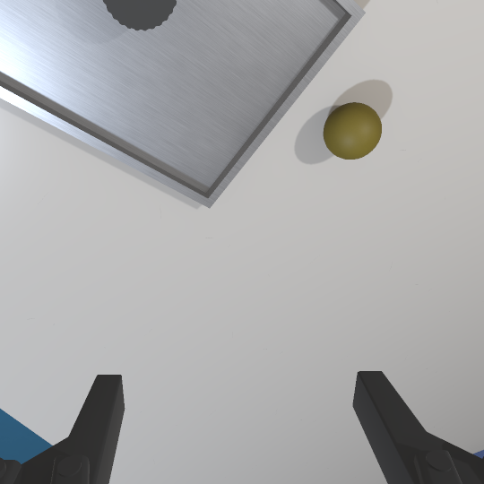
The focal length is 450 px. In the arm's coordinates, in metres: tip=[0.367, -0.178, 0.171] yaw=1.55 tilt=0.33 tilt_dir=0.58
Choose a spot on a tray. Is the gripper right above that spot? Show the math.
Tray: pixel (140, 82)
Going straight down, the gripper lands at: (149, 101)
Offset right in the picture ≈ -0.005 m
Offset up in the picture ≈ 0.013 m
Picture right, in the arm's axes = (cos(yaw), sin(yaw)) = (cos(1.55), sin(1.55)) = (0.021, 1.000)
Picture up, in the arm's axes = (-sin(yaw), cos(yaw)) = (-1.000, 0.021)
Move = offset right · picture right + offset up · picture up = -0.005 · (0.021, 1.000) + 0.013 · (-1.000, 0.021) = (-0.013, -0.005) m
Target = tip + move = (0.367, -0.178) + (-0.013, -0.005) = (0.354, -0.183) m
Length of the move = √((-0.013)² + (-0.005)²) = 0.014 m
Lined up (within 0.02 m)? 0.014 < 0.02, so yes
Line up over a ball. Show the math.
Ball: pixel (352, 131)
Going straight down, the gripper lands at: (149, 101)
Offset right in the picture ≈ 0.131 m
Offset up in the picture ≈ -0.018 m
Picture right, in the arm's axes = (cos(yaw), sin(yaw)) = (cos(1.55), sin(1.55)) = (0.021, 1.000)
Picture up, in the arm's axes = (-sin(yaw), cos(yaw)) = (-1.000, 0.021)
Move = offset right · picture right + offset up · picture up = 0.131 · (0.021, 1.000) + (-0.018) · (-1.000, 0.021) = (0.021, 0.131) m
Target = tip + move = (0.367, -0.178) + (0.021, 0.131) = (0.388, -0.047) m
Length of the move = √(0.021² + 0.131²) = 0.133 m
Lined up before the move (within 0.02 m)? 0.133 ≥ 0.02, so no
